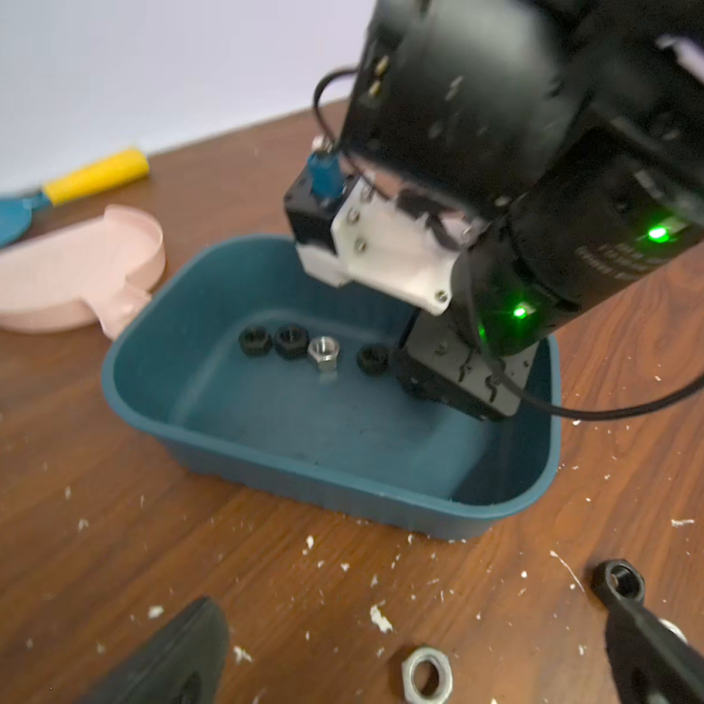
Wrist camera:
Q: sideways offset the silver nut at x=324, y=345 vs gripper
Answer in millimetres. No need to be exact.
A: 65mm to the left
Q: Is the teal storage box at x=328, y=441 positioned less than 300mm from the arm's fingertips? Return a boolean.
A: true
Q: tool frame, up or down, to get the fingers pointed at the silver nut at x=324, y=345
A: down
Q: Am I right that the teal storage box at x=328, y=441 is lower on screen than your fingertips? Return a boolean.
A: false
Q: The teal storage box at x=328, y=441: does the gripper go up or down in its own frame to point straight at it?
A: down
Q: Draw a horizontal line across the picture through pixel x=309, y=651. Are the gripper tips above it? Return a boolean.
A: true
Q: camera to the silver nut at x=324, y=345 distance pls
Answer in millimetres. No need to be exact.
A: 303mm
